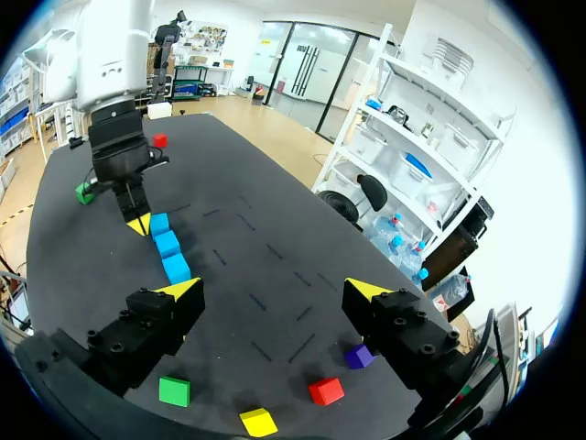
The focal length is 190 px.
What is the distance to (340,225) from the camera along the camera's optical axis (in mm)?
427

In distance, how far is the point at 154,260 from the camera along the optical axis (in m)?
0.235

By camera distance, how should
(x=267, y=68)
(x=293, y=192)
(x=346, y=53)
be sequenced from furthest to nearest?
(x=267, y=68) > (x=346, y=53) > (x=293, y=192)

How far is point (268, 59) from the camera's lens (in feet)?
9.984

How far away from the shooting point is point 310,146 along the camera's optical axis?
9.012ft

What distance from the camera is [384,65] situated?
110.4 centimetres

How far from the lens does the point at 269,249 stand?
322 mm

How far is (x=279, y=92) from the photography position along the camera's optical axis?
329.5cm

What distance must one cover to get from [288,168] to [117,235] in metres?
1.942

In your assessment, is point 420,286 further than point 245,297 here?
Yes

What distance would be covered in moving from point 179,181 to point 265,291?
0.288 metres

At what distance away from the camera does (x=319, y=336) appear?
233 millimetres

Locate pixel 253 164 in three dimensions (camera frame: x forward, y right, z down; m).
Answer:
(0.499, -0.073, -0.130)

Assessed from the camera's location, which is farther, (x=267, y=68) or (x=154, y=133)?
(x=267, y=68)

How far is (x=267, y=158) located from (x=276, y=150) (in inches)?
71.99

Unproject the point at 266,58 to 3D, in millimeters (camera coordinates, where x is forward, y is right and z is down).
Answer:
(3052, -284, -3224)

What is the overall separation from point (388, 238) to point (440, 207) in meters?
0.779

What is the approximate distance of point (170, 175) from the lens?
37.5 cm

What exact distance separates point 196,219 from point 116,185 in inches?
6.16

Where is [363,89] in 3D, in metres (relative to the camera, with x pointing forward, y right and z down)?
(1.098, 0.604, -0.902)

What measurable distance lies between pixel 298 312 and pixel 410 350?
0.770 feet

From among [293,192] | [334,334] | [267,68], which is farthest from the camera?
[267,68]
